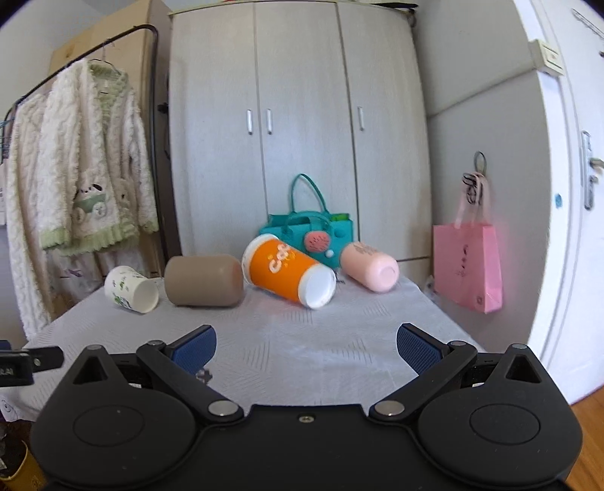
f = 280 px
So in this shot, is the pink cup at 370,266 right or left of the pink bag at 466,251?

left

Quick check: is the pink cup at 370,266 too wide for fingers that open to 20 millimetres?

yes

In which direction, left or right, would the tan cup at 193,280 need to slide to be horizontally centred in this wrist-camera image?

right

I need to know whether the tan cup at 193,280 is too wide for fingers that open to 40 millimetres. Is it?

yes

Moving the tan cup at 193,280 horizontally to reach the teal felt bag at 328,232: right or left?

right

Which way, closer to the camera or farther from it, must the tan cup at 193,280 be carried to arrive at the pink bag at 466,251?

farther

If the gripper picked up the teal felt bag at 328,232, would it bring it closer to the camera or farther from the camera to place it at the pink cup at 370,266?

closer

